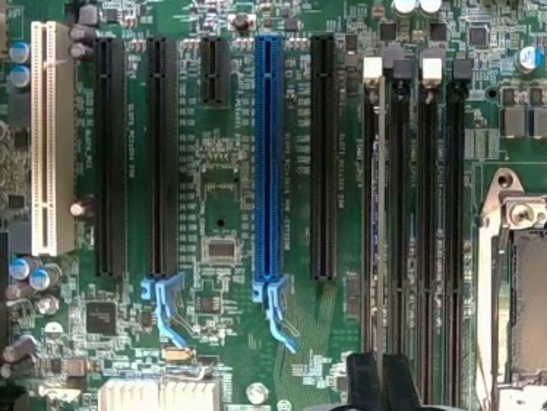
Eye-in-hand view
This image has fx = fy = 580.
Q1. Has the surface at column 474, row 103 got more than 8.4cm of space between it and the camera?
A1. Yes

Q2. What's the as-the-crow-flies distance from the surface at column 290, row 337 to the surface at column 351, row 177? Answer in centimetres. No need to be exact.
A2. 7

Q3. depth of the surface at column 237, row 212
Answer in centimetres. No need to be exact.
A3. 23

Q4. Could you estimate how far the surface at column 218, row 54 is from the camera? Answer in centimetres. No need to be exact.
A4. 21

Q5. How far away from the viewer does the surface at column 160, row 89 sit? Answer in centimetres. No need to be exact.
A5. 22

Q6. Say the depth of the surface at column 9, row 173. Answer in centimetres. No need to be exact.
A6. 24

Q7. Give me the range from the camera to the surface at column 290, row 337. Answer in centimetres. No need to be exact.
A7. 23

